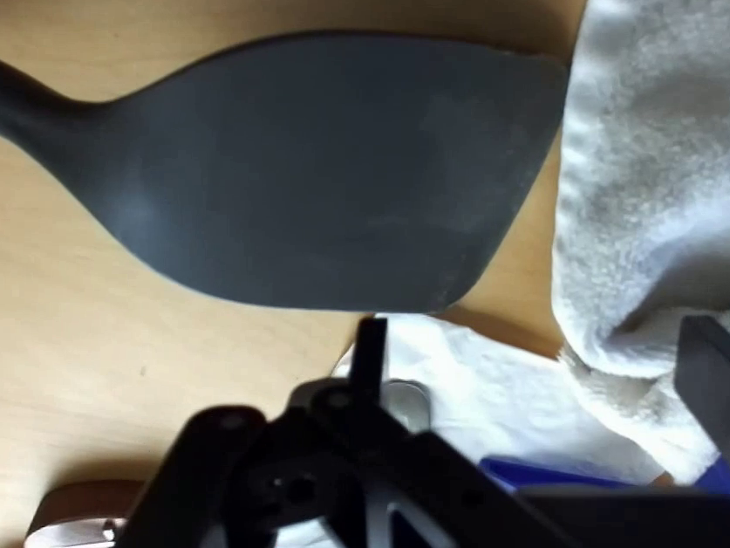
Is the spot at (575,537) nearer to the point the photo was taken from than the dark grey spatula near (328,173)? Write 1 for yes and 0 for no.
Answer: 1
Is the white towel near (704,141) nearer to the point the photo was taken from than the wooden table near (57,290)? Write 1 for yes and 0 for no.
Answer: 1
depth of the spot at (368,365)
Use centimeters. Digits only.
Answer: 13.5
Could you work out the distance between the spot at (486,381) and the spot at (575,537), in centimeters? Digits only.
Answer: 16.7
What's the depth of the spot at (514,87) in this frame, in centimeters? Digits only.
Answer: 16.6
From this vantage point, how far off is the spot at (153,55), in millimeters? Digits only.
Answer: 172
